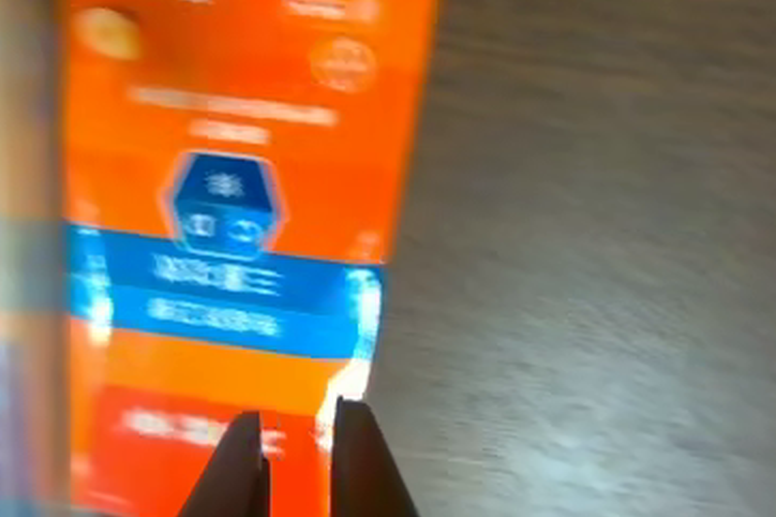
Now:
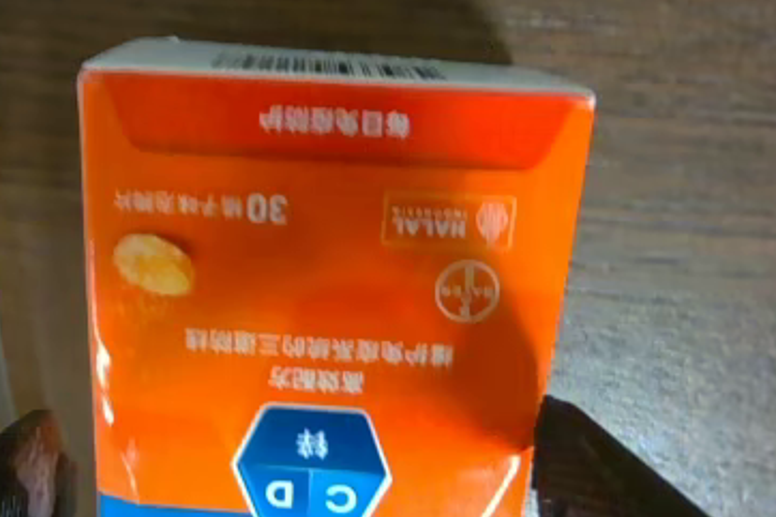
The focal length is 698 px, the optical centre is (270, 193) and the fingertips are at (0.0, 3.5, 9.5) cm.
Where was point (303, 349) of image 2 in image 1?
[221, 107]
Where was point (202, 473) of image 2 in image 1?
[142, 204]
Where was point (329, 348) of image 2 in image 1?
[240, 107]
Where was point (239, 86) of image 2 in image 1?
out of view
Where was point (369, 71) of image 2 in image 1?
out of view
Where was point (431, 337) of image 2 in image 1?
[319, 102]
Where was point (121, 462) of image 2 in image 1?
[83, 194]
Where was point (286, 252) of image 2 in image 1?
[210, 26]
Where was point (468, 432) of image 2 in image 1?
[344, 181]
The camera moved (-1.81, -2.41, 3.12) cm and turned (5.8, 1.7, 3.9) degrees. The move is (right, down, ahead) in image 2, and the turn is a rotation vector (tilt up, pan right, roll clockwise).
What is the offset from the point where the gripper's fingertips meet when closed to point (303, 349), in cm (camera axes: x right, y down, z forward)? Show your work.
Match in image 1: (221, 107)
Lens distortion: small
Without the rotation = (221, 107) rotated by (-5.8, -1.7, -3.9) degrees = (197, 182)
Shift in y = 182 - 349 = -167 px
Pixels from centre = 182 - 193 = -11 px
Depth = (focal length * move down - pixels from centre * move ahead) / shift = (698 * (-2.41) - (-11) * 3.12) / (-167) = (-1682.18 - (-34.32)) / (-167) = -1647.86 / (-167) = 9.9 cm
Right of the camera = (x - centre x) * depth / focal length = (303 - 270) * 9.9 / 698 = 0.5 cm
Down from the camera = (y - centre y) * depth / focal length = (349 - 193) * 9.9 / 698 = 2.2 cm
From the fingertips = (right, down, depth) - fingertips = (0.5, 2.2, 9.9) - (0.0, 3.5, 9.5) = (0.5, -1.3, 0.4) cm
Between the fingers? maybe
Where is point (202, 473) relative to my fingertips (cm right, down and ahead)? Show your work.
Match in image 1: (142, 204)
Lens distortion: small
Without the rotation = (142, 204) rotated by (-5.8, -1.7, -3.9) degrees = (123, 285)
Shift in y = 285 - 473 = -188 px
Pixels from centre = 285 - 193 = 92 px
Depth = (focal length * move down - pixels from centre * move ahead) / shift = (698 * (-2.41) - 92 * 3.12) / (-188) = (-1682.18 - 287.04) / (-188) = -1969.22 / (-188) = 10.5 cm
Right of the camera = (x - centre x) * depth / focal length = (202 - 270) * 10.5 / 698 = -1.0 cm
Down from the camera = (y - centre y) * depth / focal length = (473 - 193) * 10.5 / 698 = 4.2 cm
From the fingertips = (right, down, depth) - fingertips = (-1.0, 4.2, 10.5) - (0.0, 3.5, 9.5) = (-1.0, 0.7, 1.0) cm
Between the fingers? maybe
